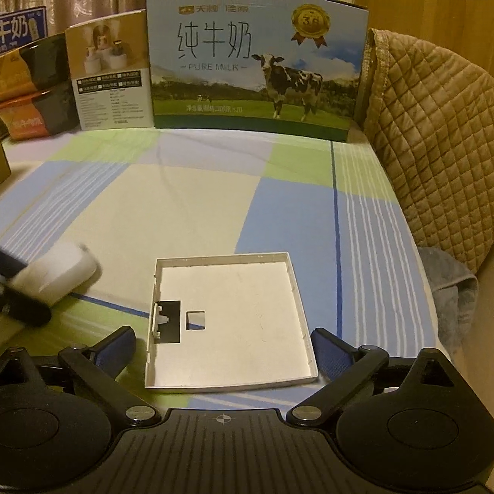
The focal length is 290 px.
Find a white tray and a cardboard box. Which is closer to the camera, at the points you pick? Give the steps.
White tray: at (254, 340), depth ≈ 15.5 cm
Cardboard box: at (106, 48), depth ≈ 28.2 cm
Compare the depths: 15.5 < 28.2
Closer: white tray
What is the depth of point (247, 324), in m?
0.16
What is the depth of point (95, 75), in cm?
31.3
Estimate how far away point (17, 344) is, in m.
0.14
